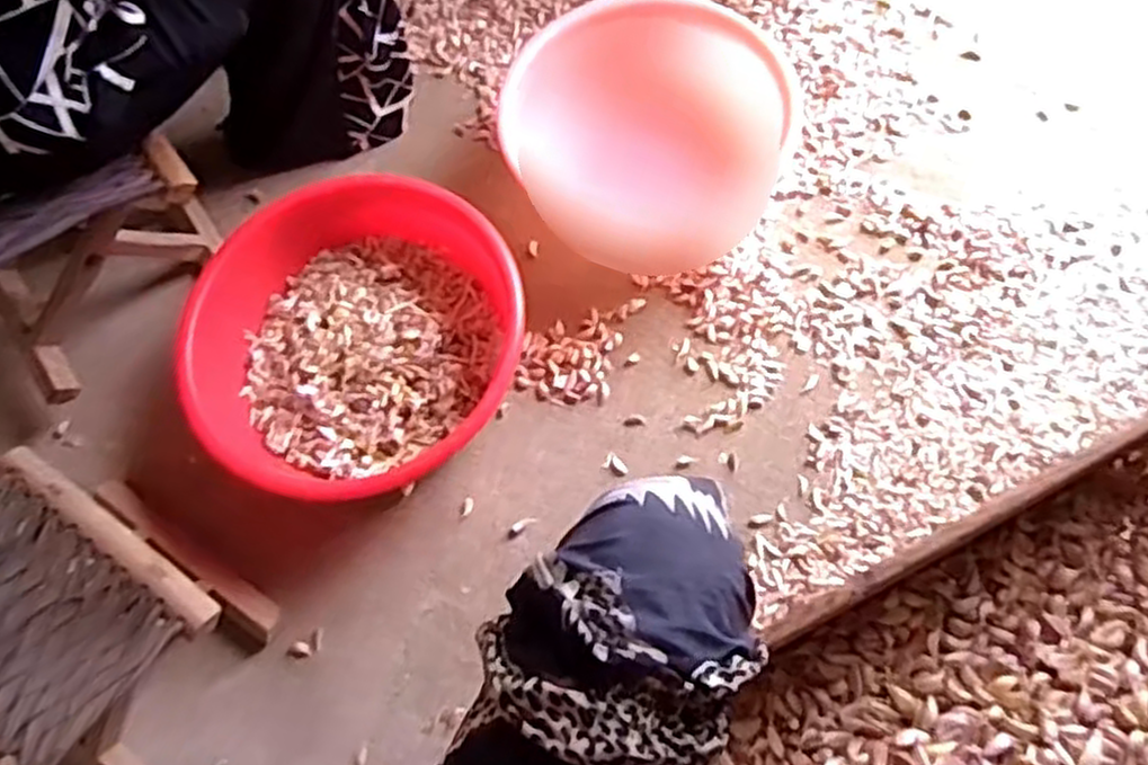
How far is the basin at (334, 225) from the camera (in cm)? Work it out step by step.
Edges: (173, 344), (524, 342)
Actual size ≈ 40.1 cm
Apparent size = √((524 - 173)² + (344 - 342)²) = 351 px
Focal length ≈ 860 px
Depth = focal length × actual size / apparent size = 860 × 40.1 / 351 = 98.3 cm
